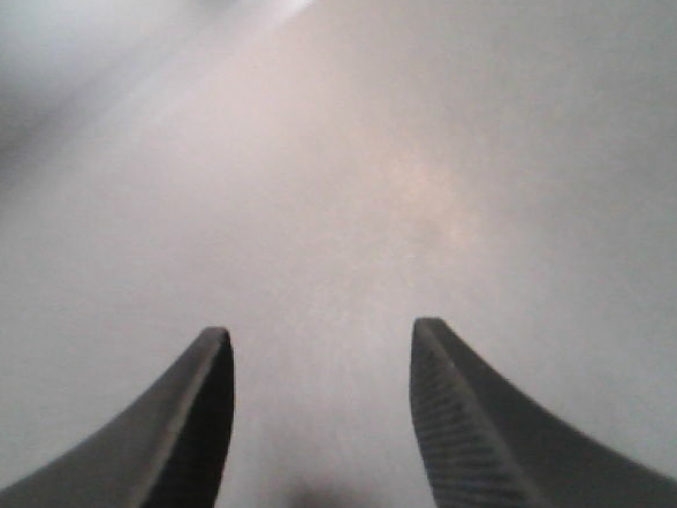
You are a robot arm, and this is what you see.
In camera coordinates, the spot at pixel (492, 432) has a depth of 81 mm.
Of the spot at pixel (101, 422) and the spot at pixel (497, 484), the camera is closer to the spot at pixel (497, 484).
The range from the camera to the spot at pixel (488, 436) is 81 mm.
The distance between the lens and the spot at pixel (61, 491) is 66 mm.
